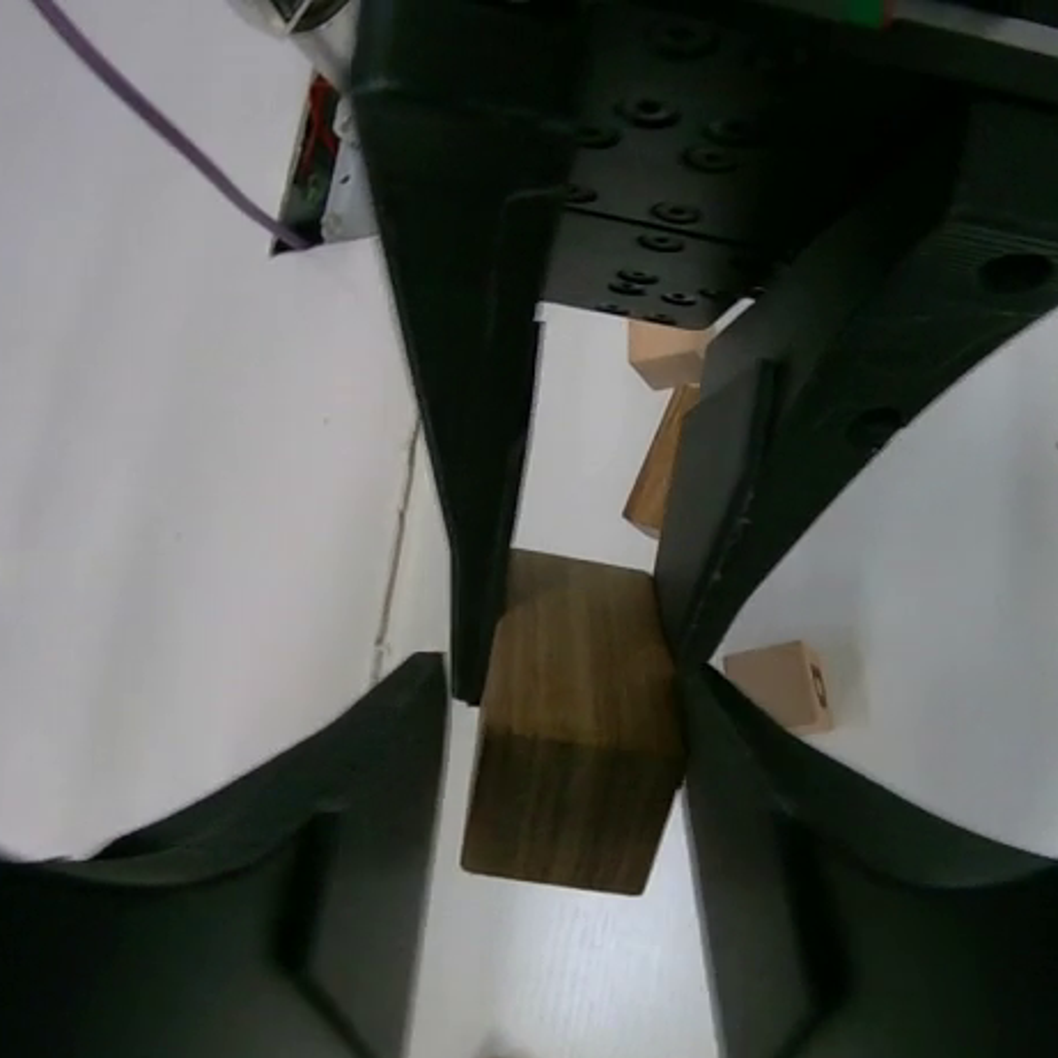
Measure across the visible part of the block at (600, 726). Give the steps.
Real size: about 2.9 cm
Edges: (483, 710), (681, 737)
Size in pixels = sqrt((681 - 483)^2 + (737 - 710)^2) = 200 px
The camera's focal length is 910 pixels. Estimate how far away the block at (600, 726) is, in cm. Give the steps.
Distance = focal length * real size / size in pixels = 910 * 2.9 / 200 = 13.2 cm
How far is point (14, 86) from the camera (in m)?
0.74
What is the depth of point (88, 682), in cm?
51.0
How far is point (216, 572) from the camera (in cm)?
48.6
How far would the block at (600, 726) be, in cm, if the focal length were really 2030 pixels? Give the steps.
Distance = focal length * real size / size in pixels = 2030 * 2.9 / 200 = 29.4 cm
